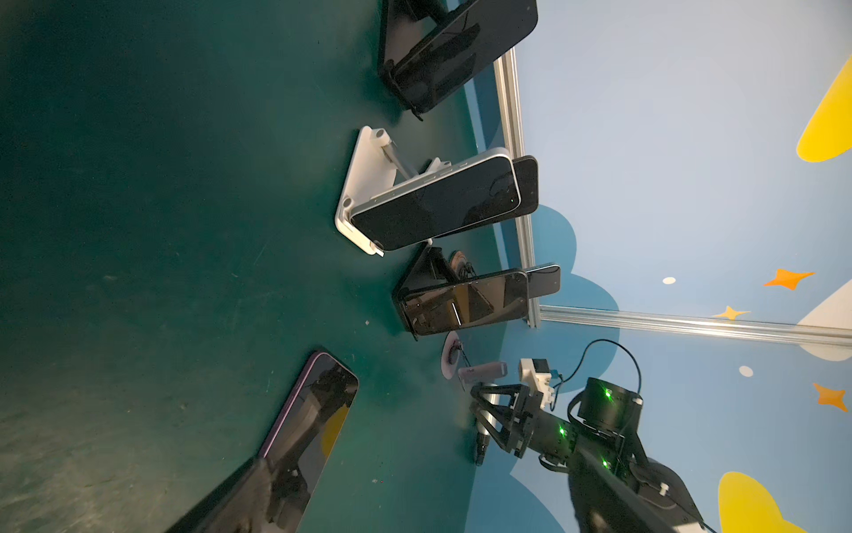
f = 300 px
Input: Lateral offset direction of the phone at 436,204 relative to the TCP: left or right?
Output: right
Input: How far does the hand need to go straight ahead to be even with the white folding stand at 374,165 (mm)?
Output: 264
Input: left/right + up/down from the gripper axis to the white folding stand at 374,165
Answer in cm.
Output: 4.1 to the left / 6.2 up
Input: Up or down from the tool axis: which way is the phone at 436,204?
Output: up
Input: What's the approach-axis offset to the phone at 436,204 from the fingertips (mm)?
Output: 203
